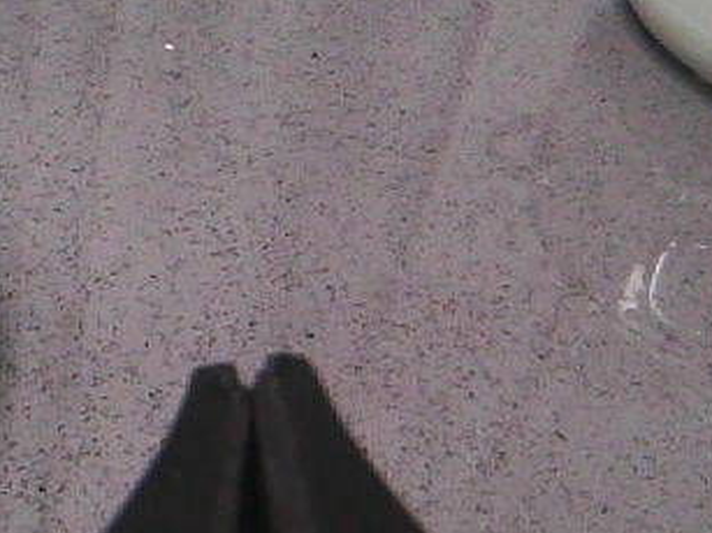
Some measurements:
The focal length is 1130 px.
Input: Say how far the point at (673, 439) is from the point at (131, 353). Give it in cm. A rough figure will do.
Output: 18 cm
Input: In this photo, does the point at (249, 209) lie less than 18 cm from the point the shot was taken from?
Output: no
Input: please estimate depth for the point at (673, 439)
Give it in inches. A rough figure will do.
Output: 16 in
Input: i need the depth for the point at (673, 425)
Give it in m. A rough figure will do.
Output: 0.41 m
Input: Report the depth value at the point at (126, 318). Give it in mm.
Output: 382 mm
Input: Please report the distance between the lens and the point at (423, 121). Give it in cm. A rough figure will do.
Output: 51 cm
